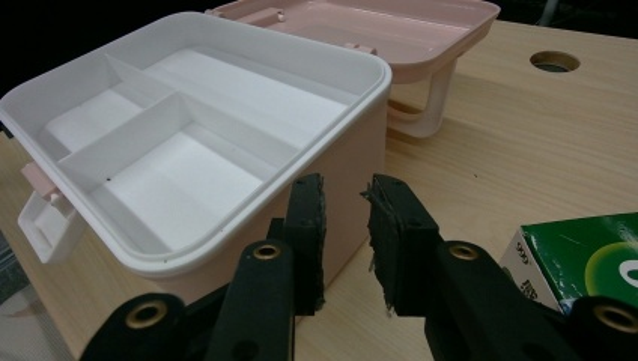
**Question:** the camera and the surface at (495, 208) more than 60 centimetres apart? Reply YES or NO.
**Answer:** NO

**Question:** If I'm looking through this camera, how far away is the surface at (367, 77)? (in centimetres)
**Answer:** 18.8 centimetres

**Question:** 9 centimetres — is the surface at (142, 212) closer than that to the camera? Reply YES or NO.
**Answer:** NO

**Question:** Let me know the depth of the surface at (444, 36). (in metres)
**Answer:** 0.291 metres

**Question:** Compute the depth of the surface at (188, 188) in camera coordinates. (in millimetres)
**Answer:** 167 millimetres

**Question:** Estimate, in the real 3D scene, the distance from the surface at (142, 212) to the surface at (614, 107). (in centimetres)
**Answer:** 41.4 centimetres

